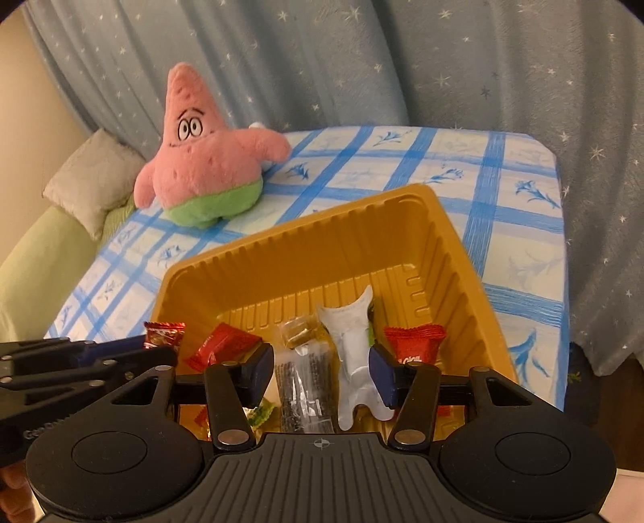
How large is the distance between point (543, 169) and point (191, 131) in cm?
48.0

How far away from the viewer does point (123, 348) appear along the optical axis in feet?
0.528

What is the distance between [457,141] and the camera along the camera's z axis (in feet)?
1.304

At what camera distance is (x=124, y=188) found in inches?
41.32

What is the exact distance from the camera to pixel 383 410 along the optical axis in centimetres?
17.5

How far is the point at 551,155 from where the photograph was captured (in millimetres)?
318

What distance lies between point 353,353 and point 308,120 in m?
0.667

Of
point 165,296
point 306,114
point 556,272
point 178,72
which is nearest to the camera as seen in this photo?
point 556,272

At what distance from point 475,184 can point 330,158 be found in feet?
0.795

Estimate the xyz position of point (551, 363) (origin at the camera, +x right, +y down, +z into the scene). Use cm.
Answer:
(17.2, 6.4, 17.0)

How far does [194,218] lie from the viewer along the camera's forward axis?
0.403m

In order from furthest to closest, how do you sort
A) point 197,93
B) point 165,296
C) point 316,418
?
point 197,93, point 165,296, point 316,418

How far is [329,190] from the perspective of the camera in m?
0.405

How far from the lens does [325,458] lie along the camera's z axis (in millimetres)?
51

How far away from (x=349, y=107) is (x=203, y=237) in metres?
0.354

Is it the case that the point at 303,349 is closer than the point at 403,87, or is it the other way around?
the point at 303,349

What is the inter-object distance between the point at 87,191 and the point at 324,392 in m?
1.318

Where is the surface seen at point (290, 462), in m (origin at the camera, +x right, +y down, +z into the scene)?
(-0.006, 0.035, 0.050)

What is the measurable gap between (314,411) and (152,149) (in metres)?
1.275

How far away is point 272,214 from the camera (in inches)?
16.06

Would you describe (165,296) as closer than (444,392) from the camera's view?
No

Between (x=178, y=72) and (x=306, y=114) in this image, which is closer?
(x=178, y=72)

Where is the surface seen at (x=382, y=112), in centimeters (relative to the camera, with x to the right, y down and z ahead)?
(10.9, -29.8, 47.4)
